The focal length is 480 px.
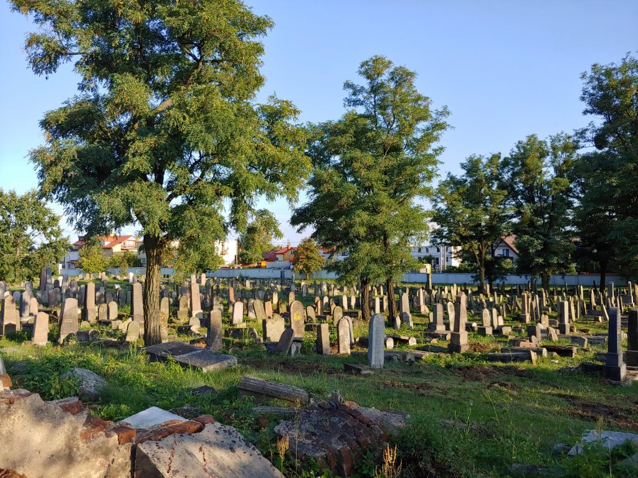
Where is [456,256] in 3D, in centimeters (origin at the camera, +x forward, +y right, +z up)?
(4128, 1188, -148)

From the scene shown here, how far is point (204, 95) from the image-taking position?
12492mm

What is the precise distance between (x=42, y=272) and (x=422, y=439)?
33915mm

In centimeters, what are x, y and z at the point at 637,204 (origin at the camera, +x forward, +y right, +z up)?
(2592, 1731, 188)

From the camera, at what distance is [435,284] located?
2222 inches

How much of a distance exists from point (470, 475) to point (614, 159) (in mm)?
25491

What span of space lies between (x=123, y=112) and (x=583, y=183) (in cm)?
3493

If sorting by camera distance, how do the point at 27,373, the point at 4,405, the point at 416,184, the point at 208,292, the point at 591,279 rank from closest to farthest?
the point at 4,405, the point at 27,373, the point at 416,184, the point at 208,292, the point at 591,279

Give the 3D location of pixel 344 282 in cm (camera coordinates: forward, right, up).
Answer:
(2116, 115, -195)

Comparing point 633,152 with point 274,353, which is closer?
point 274,353

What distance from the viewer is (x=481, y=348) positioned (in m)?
15.3

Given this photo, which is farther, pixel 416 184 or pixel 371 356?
pixel 416 184

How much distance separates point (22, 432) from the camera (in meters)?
4.25

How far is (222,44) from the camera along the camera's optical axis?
13219mm

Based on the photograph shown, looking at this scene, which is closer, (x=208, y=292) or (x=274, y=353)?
(x=274, y=353)

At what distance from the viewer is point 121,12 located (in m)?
12.5

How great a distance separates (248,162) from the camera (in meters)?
12.9

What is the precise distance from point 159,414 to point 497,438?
442 centimetres

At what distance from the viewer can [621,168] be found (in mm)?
25469

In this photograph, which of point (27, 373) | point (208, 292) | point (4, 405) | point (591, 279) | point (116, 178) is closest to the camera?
point (4, 405)

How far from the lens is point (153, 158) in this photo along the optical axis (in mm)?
12023

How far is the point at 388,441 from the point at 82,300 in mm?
22749

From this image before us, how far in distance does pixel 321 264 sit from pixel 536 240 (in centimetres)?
2678
